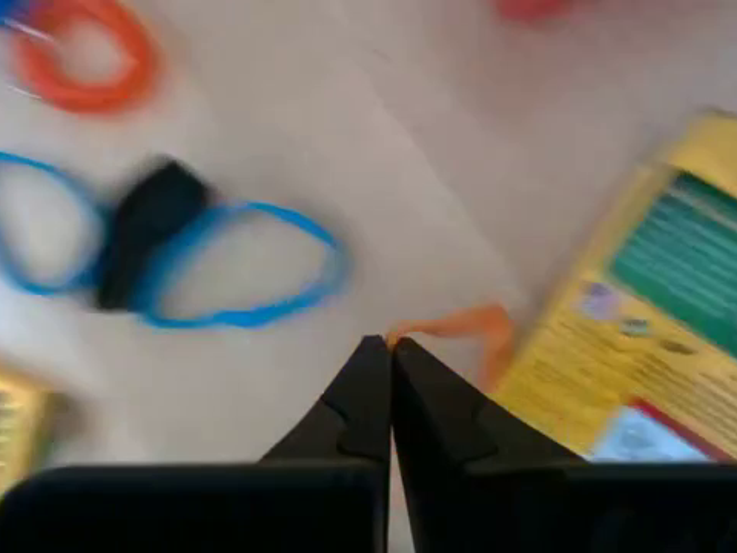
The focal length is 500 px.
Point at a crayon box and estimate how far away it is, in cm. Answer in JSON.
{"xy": [694, 321], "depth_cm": 13.2}
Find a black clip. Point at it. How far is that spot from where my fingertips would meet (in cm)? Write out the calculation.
Where the fingertips would meet: pixel (394, 359), depth: about 10.9 cm
Black clip: pixel (157, 243), depth: about 16.6 cm
Ahead = object depth - fingertip depth = 16.6 - 10.9 = 5.7 cm
Right of the fingertips: about -7.3 cm
Down from the fingertips: about -2.9 cm
Straight-line distance = sqrt(ahead^2 + right^2 + down^2) = sqrt(5.7^2 + (-7.3)^2 + (-2.9)^2) = 9.7 cm
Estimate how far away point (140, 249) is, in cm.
16.4
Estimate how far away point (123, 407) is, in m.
0.181
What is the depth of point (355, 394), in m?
0.076
